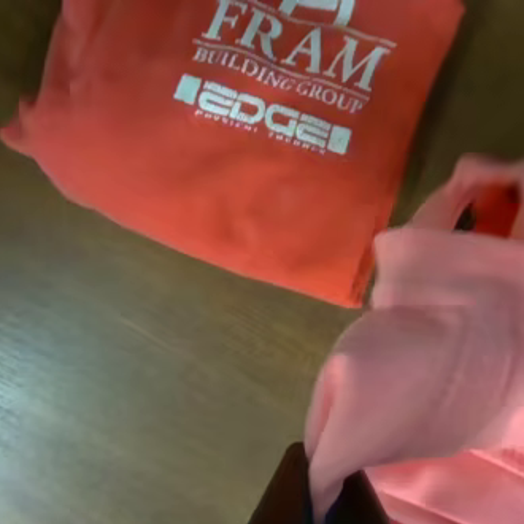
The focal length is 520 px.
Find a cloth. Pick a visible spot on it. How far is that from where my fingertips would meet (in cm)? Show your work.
Where the fingertips would meet: at (320, 469), depth ~ 9.5 cm
Cloth: at (216, 124), depth ~ 26.5 cm
Ahead = object depth - fingertip depth = 26.5 - 9.5 = 17.0 cm
Right of the fingertips ~ -5.5 cm
Down from the fingertips ~ -11.7 cm
Total distance = sqrt(ahead**2 + right**2 + down**2) = sqrt(17.0**2 + (-5.5)**2 + (-11.7)**2) = 21.4 cm
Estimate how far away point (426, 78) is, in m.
0.29
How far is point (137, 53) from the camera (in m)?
0.26
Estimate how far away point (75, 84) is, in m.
0.26
